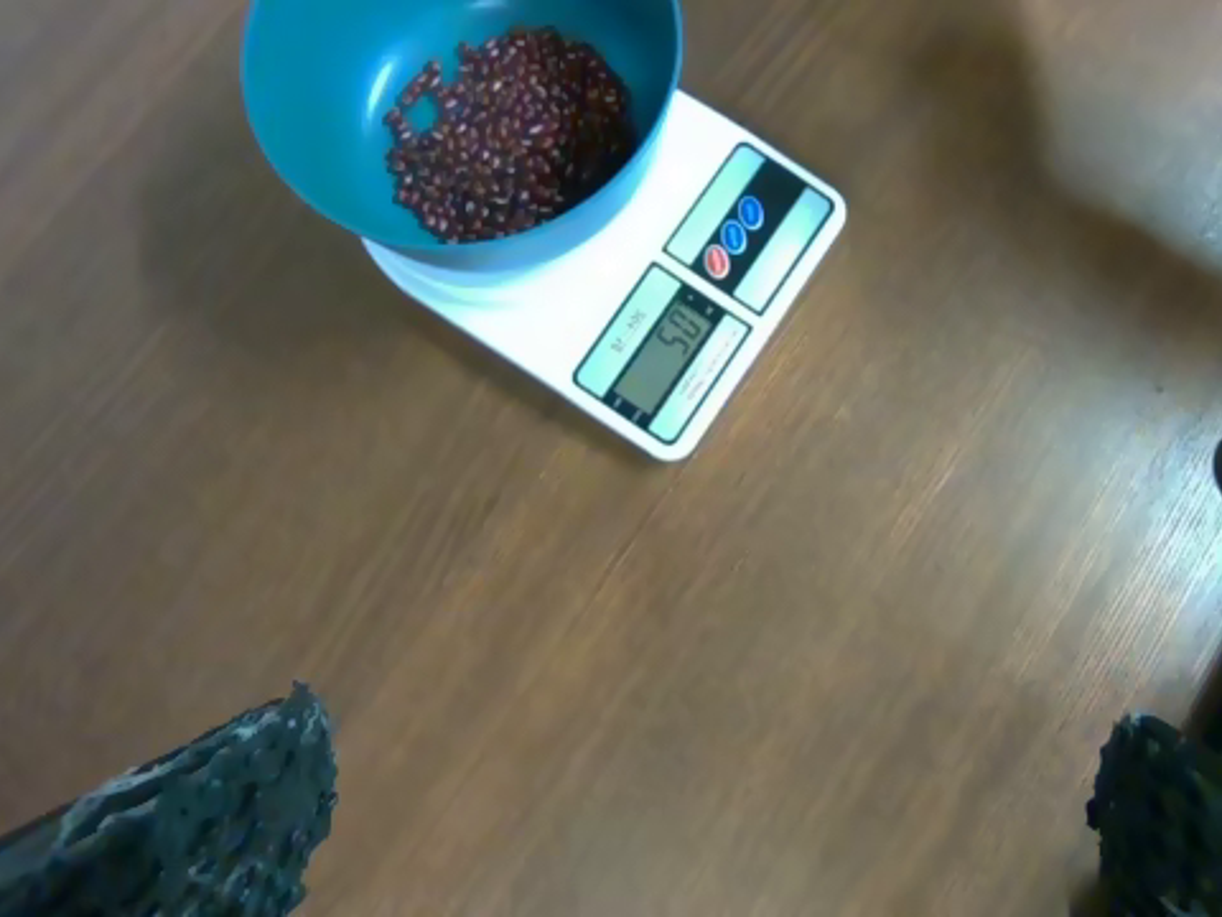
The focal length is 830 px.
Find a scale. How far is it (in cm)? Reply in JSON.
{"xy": [635, 322], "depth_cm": 37.8}
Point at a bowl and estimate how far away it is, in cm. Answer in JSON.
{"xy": [334, 52], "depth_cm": 35.0}
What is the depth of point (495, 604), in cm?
37.6
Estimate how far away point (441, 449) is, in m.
0.389
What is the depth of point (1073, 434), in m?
0.389
